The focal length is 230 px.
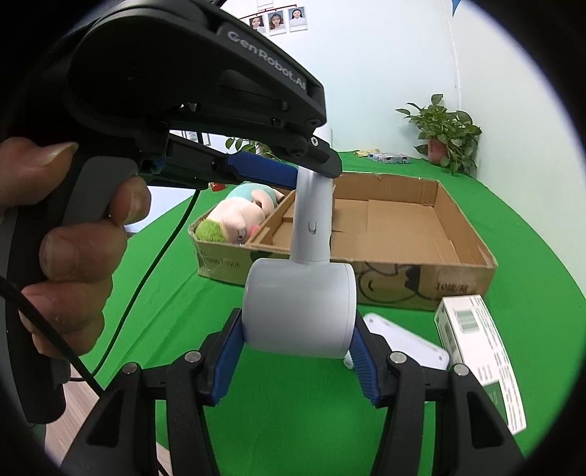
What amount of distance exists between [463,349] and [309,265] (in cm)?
16.6

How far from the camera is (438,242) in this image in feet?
1.043

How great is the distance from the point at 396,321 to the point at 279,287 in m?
0.174

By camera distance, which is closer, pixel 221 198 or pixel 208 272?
pixel 208 272

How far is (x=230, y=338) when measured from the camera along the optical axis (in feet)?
0.299

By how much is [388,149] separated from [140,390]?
122.8 cm

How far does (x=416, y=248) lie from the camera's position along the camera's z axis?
313 mm

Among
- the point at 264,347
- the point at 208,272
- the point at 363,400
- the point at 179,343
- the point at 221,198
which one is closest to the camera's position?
the point at 264,347

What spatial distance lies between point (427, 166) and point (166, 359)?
1.048 metres

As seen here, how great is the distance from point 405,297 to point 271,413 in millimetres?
180

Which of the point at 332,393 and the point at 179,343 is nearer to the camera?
the point at 332,393

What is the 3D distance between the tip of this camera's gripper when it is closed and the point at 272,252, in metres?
0.120

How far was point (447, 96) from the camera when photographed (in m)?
0.721

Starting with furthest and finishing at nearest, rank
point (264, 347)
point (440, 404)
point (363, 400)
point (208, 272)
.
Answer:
point (208, 272)
point (363, 400)
point (264, 347)
point (440, 404)

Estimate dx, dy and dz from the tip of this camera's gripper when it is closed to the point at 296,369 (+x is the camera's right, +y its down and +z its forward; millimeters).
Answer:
(0, 75, 62)

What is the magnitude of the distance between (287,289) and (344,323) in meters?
0.032

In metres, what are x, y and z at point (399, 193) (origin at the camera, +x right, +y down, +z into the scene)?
(0.228, -0.128, 0.445)

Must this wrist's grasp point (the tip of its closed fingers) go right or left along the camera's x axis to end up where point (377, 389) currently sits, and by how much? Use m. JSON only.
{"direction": "right", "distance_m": 0.027}

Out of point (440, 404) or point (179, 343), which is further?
point (179, 343)

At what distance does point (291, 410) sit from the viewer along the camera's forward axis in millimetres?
157

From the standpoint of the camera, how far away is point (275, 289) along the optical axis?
11.0cm

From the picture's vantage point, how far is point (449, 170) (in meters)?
0.752

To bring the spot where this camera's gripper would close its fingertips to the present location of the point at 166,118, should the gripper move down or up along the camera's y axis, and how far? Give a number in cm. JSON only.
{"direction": "up", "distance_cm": 9.0}

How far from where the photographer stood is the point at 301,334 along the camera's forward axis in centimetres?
10.4

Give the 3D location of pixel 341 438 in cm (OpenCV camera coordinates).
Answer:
(3.6, 14.9, 13.0)

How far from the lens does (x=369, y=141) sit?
1.008m

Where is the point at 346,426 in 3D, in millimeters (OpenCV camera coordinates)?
(42, 142, 139)
